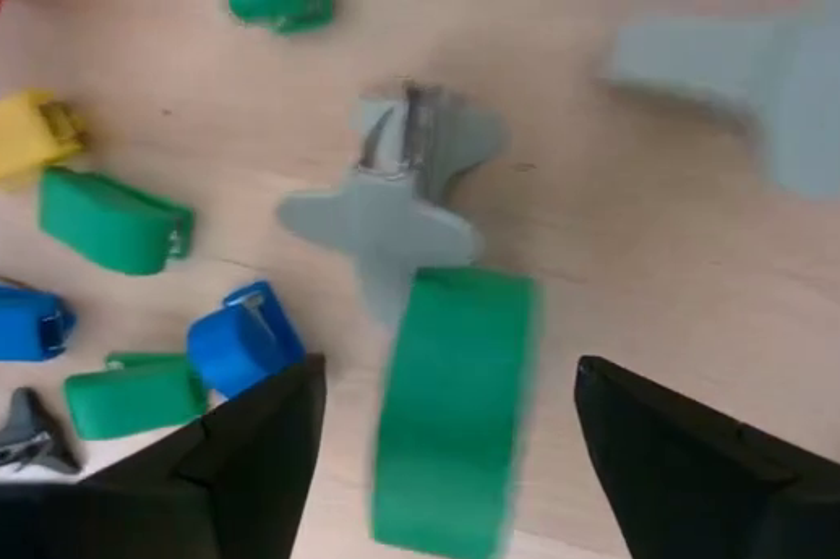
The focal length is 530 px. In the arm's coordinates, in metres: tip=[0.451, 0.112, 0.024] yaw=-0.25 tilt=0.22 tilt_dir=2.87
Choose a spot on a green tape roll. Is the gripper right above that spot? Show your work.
Green tape roll: at (454, 405)
Where the gripper would land: (459, 381)
Offset right in the image ≈ 0.002 m
Offset up in the image ≈ 0.005 m (as if seen from straight overhead; perspective puts the point's pixel below the landing spot)
Image right, in the arm's axes = (cos(yaw), sin(yaw)) = (cos(-0.25), sin(-0.25)) = (0.969, -0.247)
Image up, in the arm's axes = (-sin(yaw), cos(yaw)) = (0.247, 0.969)
Move = offset right * image right + offset up * image up = 0.002 * (0.969, -0.247) + 0.005 * (0.247, 0.969) = (0.003, 0.004) m
Target = tip + move = (0.451, 0.112) + (0.003, 0.004) = (0.454, 0.116) m
Length of the move = sqrt(0.003^2 + 0.004^2) = 0.005 m
Lined up (within 0.02 m)? 0.005 < 0.02, so yes
